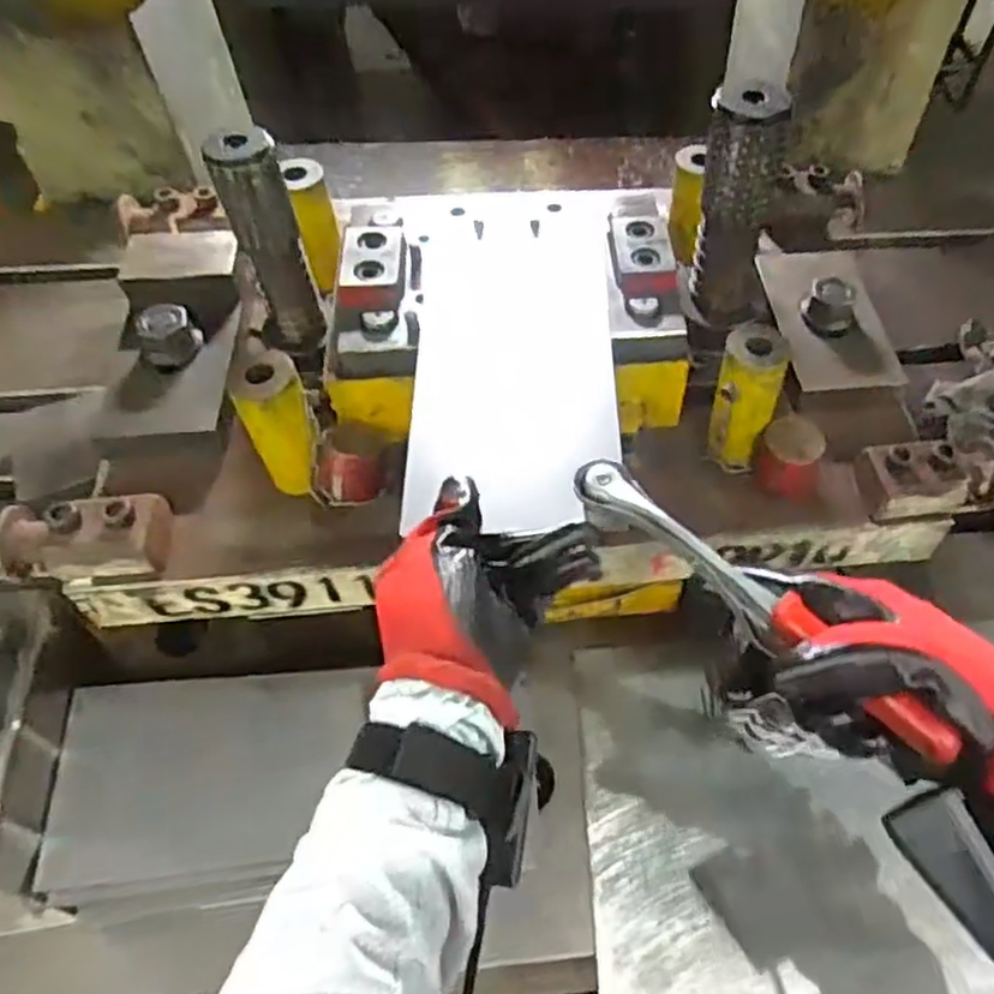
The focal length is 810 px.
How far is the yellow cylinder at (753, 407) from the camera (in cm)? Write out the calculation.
Edges: (764, 324), (729, 472)
True size ≈ 10.1 cm
Size in the image = √((764 - 729)² + (472 - 324)²) = 152 px
Depth = focal length · true size / size in the image = 810 · 10.1 / 152 = 53.8 cm
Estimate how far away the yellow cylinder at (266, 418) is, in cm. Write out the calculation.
Edges: (251, 340), (310, 496)
True size ≈ 10.3 cm
Size in the image = √((310 - 251)² + (496 - 340)²) = 167 px
Depth = focal length · true size / size in the image = 810 · 10.3 / 167 = 50.0 cm
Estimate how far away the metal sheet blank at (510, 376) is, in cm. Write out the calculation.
Edges: (514, 221), (514, 532)
True size ≈ 19.3 cm
Size in the image = 532 - 221 = 311 px
Depth = focal length · true size / size in the image = 810 · 19.3 / 311 = 50.3 cm
